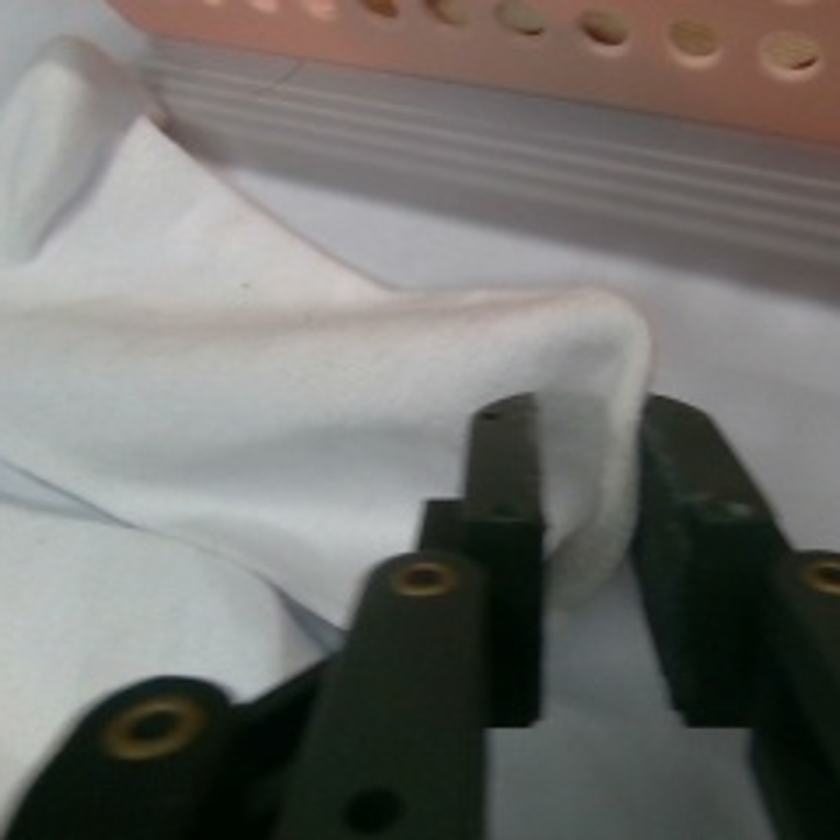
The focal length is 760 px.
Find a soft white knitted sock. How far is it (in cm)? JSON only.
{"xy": [239, 393], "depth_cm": 12.7}
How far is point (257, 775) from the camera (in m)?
0.060
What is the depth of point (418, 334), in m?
0.112
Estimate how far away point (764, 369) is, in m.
0.125
